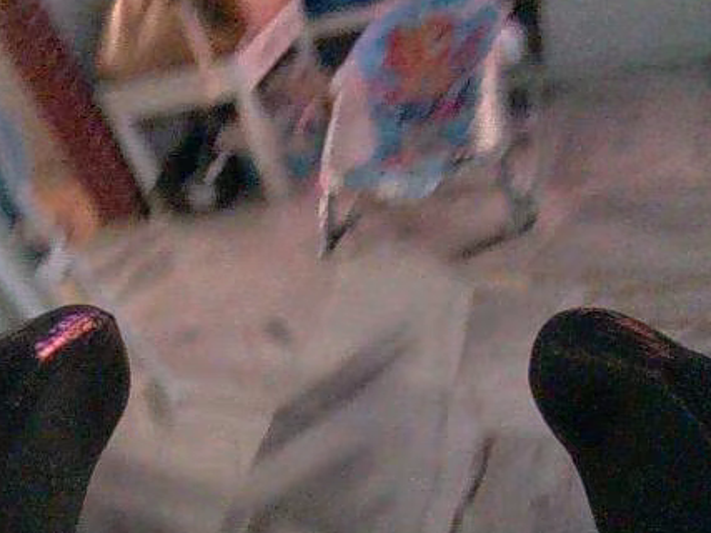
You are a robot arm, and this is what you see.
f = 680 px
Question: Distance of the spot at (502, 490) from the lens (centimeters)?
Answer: approx. 97.5 centimeters

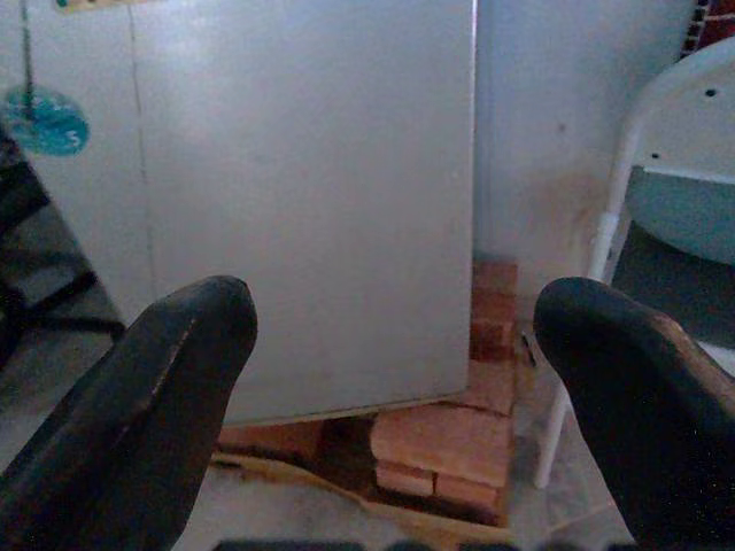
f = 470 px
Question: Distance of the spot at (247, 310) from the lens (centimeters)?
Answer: approx. 10.1 centimeters

